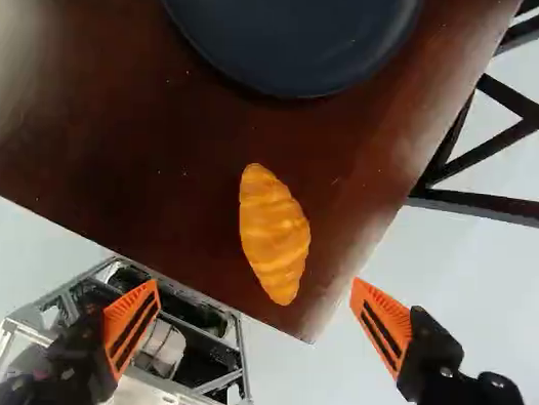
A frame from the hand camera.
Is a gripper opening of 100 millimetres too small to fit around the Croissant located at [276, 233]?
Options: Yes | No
No
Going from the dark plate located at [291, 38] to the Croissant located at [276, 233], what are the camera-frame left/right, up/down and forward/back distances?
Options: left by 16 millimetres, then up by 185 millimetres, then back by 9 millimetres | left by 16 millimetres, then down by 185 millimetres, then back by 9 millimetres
left by 16 millimetres, then down by 185 millimetres, then back by 9 millimetres
